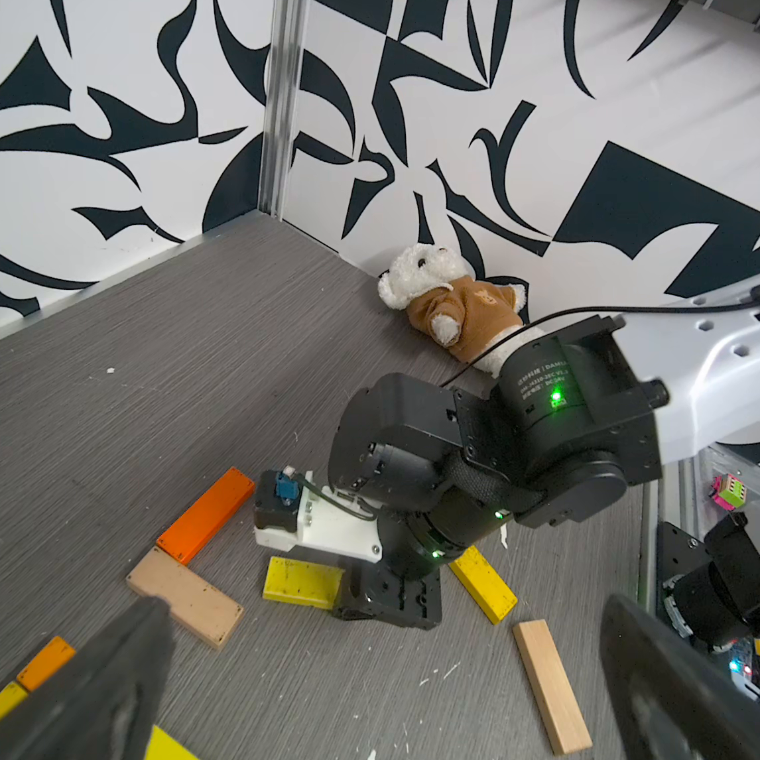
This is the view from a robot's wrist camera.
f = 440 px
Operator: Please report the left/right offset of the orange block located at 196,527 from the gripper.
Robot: 6 in left
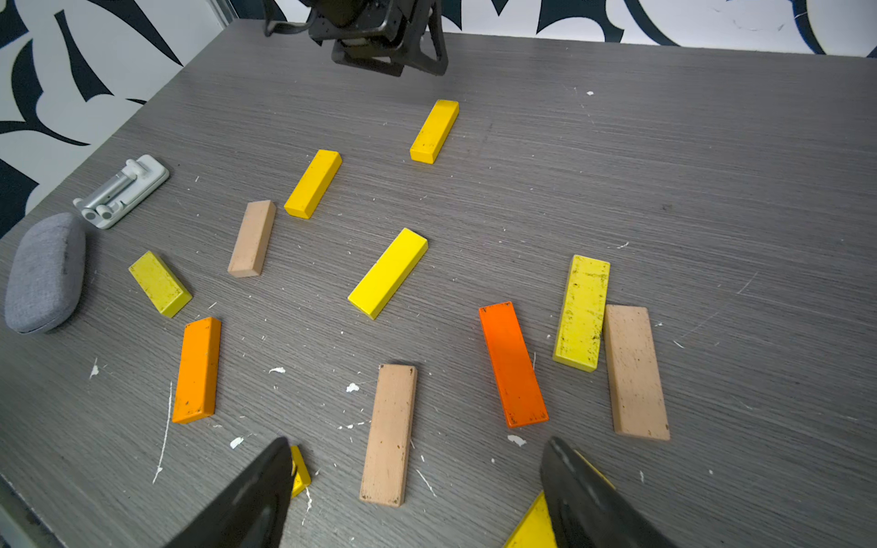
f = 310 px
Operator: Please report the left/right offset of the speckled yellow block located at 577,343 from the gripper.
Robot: 5 in right
